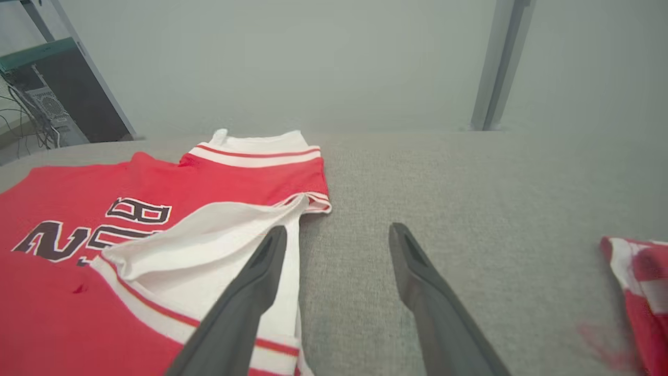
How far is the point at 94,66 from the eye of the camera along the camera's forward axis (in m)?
0.62

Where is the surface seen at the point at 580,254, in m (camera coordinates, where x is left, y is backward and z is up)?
(-0.163, -0.165, -0.030)

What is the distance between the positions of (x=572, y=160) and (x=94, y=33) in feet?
3.00

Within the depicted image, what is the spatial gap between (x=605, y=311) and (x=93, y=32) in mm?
941

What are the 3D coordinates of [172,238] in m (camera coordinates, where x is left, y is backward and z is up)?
(0.105, -0.167, -0.019)

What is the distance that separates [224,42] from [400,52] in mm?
375

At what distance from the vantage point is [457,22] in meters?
0.46

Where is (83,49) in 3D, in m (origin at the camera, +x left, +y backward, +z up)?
(0.603, -0.588, 0.387)

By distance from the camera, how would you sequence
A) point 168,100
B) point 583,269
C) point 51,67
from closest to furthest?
point 583,269 < point 168,100 < point 51,67

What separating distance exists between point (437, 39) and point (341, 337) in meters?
0.56

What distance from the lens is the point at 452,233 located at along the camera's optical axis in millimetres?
186

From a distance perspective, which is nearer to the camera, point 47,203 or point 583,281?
point 583,281

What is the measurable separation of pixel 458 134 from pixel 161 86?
27.80 inches

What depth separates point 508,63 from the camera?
19.39 inches

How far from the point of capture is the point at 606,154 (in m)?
0.25

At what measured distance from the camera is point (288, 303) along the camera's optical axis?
14.5cm

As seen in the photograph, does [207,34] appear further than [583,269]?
Yes

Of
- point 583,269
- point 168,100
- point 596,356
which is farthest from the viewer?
point 168,100

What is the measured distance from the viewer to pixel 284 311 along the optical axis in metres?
0.14

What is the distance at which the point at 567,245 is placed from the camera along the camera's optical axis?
6.73 inches

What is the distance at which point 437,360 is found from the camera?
0.07 metres

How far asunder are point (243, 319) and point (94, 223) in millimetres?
261

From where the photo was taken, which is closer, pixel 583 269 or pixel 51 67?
pixel 583 269
